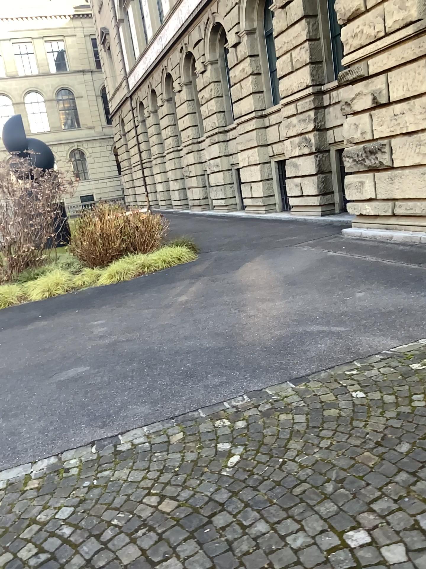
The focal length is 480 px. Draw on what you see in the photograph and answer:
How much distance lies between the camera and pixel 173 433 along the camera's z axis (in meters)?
3.06

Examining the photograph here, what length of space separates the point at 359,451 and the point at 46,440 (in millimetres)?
2053

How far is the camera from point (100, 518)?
7.78 feet

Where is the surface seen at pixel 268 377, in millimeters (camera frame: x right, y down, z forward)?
(433, 762, 3645)

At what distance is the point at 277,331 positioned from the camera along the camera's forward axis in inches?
181

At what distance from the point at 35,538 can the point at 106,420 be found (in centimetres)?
112

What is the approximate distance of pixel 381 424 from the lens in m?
2.75

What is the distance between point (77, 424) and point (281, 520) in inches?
70.6

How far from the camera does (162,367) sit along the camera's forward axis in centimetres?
423

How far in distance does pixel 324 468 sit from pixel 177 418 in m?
1.16

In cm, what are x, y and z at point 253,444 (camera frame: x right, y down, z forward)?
(24, 97, 278)

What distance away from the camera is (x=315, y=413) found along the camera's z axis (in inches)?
118

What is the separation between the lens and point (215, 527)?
219 centimetres

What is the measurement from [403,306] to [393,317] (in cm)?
31

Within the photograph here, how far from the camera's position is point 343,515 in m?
2.11

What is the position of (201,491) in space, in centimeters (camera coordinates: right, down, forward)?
(-5, 109, 244)

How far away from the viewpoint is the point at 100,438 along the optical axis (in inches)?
124
